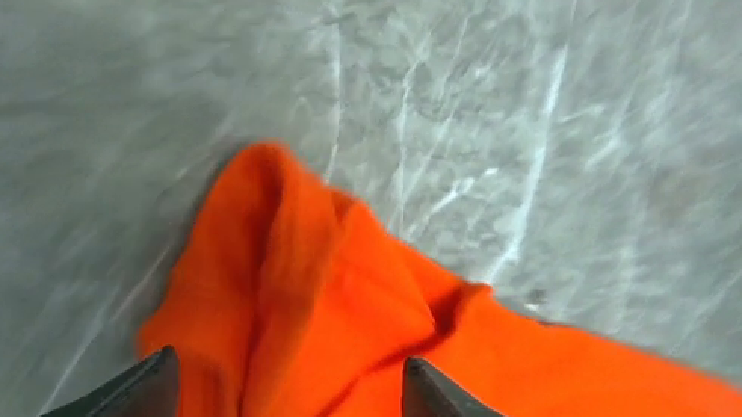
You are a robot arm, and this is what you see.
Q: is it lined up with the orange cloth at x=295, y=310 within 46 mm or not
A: Yes
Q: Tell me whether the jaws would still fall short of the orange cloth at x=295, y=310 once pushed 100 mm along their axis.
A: No
